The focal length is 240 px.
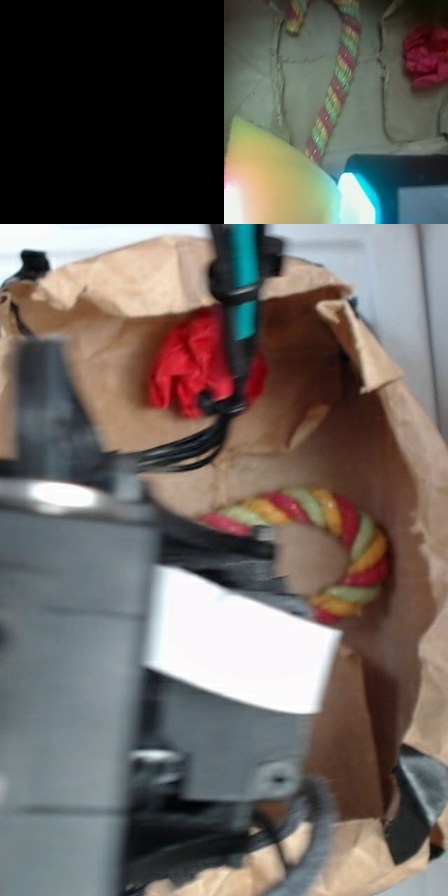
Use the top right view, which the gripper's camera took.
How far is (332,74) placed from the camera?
0.242 metres

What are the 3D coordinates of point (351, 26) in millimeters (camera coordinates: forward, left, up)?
(243, -16, 84)

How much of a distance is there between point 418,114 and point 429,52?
6.3cm

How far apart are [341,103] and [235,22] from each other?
0.433ft

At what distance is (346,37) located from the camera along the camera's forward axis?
0.243m

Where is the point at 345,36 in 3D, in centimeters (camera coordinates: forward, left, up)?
(24.3, -1.1, 7.4)

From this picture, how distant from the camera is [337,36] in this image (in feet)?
0.802

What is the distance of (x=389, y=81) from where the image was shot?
254 mm

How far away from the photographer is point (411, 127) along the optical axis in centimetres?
25.8

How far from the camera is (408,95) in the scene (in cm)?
25.8

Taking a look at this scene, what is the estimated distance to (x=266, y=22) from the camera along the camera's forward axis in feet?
0.745

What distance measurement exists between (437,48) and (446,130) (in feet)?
0.278

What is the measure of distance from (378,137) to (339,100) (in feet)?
0.171

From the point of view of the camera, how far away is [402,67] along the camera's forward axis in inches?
10.10

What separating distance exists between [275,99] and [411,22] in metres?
0.157

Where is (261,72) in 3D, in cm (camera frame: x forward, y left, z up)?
(22.6, 7.0, 3.8)

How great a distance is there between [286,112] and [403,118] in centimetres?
11.5

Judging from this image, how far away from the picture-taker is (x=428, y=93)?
0.861 feet
